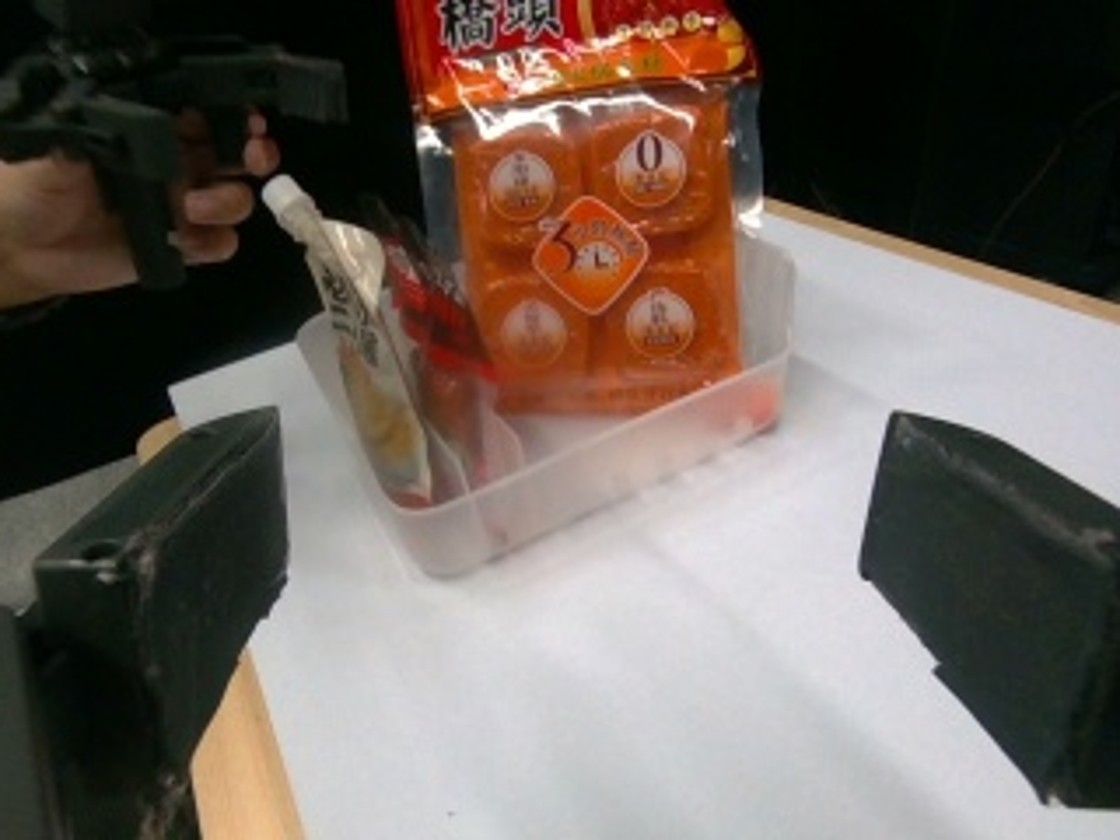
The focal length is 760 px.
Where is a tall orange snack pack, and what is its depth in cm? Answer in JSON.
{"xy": [586, 96], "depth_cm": 39.6}
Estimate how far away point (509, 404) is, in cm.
44.1
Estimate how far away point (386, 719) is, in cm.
30.6
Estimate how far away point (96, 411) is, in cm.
139.4
